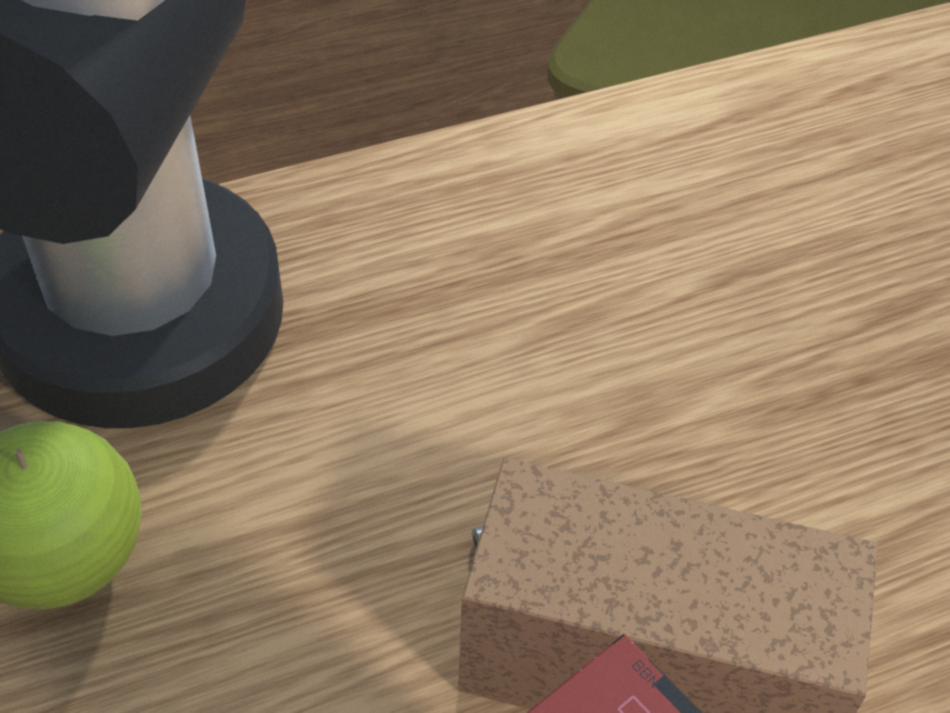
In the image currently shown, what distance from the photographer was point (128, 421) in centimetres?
59.8

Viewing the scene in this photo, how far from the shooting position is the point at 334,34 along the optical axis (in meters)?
2.080

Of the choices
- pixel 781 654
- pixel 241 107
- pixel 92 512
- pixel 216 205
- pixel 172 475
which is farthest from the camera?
pixel 241 107

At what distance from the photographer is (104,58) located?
0.463 meters

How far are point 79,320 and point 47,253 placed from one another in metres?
0.041

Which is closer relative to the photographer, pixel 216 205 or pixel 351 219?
pixel 216 205

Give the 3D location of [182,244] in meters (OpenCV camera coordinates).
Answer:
(-0.126, -0.048, 0.577)

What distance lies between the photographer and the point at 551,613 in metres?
0.468

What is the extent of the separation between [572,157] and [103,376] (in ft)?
0.926

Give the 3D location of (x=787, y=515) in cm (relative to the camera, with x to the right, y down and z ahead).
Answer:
(13.7, 7.0, 58.7)

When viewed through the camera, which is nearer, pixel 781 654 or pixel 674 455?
pixel 781 654

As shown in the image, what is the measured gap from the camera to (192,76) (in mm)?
510

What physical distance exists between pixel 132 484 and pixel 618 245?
0.914 feet

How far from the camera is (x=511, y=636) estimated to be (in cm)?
48.4

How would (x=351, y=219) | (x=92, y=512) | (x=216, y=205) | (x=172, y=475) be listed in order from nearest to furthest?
(x=92, y=512) < (x=172, y=475) < (x=216, y=205) < (x=351, y=219)

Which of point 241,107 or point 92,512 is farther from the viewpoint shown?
point 241,107

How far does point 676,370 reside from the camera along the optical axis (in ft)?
2.085

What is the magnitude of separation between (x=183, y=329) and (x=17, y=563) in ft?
0.449

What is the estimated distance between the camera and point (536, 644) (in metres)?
0.484

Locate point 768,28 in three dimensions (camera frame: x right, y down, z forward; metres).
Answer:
(0.303, -0.339, 1.386)

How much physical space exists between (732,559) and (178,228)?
267 mm

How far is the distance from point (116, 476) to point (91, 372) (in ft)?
0.239

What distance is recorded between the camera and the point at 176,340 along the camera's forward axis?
0.594m
